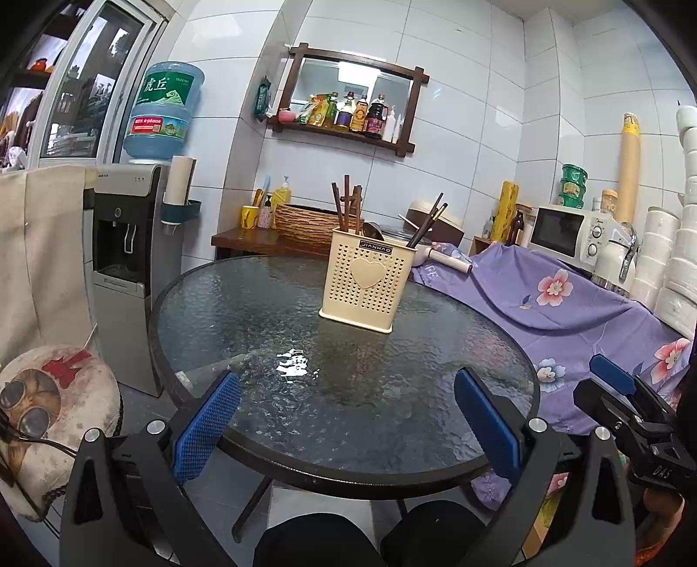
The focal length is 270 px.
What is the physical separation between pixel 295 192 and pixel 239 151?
42.1 cm

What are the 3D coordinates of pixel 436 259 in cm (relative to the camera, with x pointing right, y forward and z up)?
(35.0, 101.2, 13.3)

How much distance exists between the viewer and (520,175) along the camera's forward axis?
4.140 ft

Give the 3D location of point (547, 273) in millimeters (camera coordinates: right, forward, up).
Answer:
(785, 836, 80)

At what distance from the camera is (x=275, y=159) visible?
1.25m

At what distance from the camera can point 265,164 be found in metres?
1.26

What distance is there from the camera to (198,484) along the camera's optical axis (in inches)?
24.24

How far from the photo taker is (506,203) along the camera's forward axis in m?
1.21

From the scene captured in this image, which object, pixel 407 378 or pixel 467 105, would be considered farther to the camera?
pixel 467 105

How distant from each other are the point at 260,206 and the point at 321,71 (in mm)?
856

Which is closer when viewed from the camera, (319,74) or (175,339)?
(175,339)

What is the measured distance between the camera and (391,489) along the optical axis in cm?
18.3

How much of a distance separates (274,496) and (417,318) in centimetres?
75.9

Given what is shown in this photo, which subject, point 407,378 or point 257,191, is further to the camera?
point 257,191

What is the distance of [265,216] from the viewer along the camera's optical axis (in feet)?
3.97

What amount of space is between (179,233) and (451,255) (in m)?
1.11

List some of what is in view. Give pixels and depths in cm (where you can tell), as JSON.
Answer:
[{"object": "water dispenser", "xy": [130, 261]}, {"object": "spoon bowl", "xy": [374, 230]}, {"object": "cushioned seat", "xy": [48, 414]}, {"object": "cream perforated utensil holder", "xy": [367, 282], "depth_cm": 44.4}, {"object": "round glass table", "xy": [340, 375]}]

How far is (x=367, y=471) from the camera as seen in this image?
0.20 metres
